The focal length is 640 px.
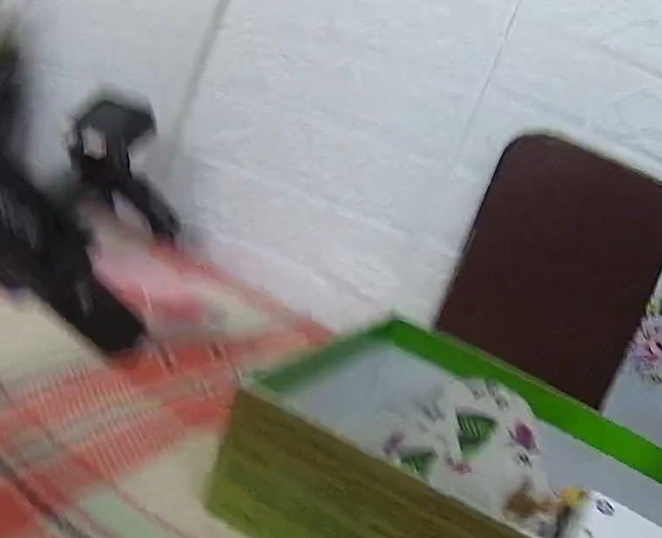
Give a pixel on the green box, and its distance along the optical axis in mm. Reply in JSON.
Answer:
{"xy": [398, 528], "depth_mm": 238}

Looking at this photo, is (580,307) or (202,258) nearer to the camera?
(580,307)

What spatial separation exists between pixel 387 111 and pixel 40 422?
443 millimetres

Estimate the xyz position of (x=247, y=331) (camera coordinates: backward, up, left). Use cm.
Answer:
(-52.9, -5.1, 6.9)

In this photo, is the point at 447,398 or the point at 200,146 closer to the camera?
the point at 447,398

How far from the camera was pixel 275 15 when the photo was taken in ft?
2.23

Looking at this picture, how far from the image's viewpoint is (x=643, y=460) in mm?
383

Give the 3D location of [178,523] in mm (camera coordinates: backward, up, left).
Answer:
(-266, -112, 70)

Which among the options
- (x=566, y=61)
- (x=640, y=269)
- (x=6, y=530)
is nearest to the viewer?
(x=6, y=530)

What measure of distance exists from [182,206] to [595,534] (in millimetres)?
604

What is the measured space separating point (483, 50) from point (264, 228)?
11.49 inches

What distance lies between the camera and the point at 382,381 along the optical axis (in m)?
0.41

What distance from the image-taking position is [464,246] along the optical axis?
0.58 m

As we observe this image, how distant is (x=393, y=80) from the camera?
0.62 meters

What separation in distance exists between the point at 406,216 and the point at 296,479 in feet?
1.29

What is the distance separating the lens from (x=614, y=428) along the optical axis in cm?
39.1

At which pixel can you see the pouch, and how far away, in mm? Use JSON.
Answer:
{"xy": [466, 435], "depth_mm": 315}

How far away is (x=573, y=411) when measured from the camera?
403 millimetres

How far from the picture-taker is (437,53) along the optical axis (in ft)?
1.96
